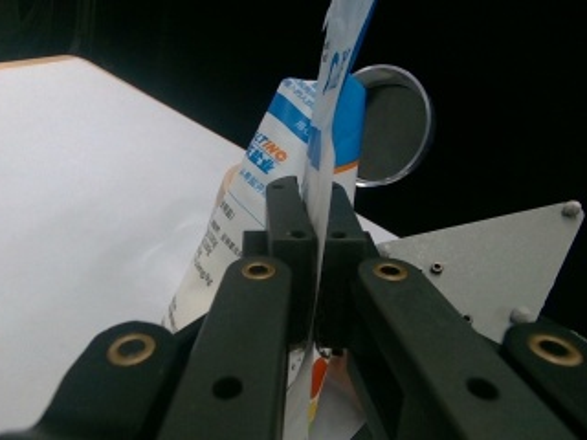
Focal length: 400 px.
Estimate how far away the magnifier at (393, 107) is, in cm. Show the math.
Physical span ≈ 7.2 cm
Edge pixels: (392, 66), (396, 179)
Span in the image = sqrt((396 - 392)^2 + (179 - 66)^2) = 113 px
Distance from the camera = focal length * physical span / span in the image = 400 * 7.2 / 113 = 25.5 cm
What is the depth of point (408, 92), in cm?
25.8
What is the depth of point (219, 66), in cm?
127.7
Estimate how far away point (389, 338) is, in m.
0.063
